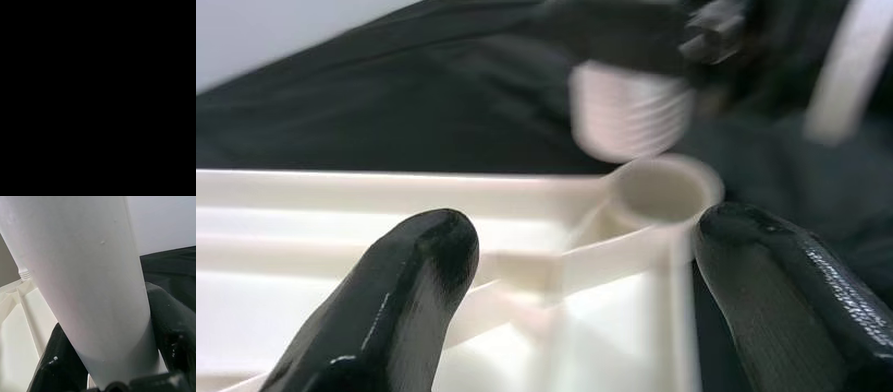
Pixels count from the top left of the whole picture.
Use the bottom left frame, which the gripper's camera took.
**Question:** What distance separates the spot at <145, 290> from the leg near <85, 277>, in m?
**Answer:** approximately 0.023 metres

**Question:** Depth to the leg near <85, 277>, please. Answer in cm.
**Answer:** approximately 5.2 centimetres

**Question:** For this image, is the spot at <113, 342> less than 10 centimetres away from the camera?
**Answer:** yes

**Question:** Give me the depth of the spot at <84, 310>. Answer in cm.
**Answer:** approximately 5.4 centimetres

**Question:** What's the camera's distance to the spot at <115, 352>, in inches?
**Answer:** approximately 2.4 inches

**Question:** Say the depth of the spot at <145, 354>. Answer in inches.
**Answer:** approximately 2.5 inches

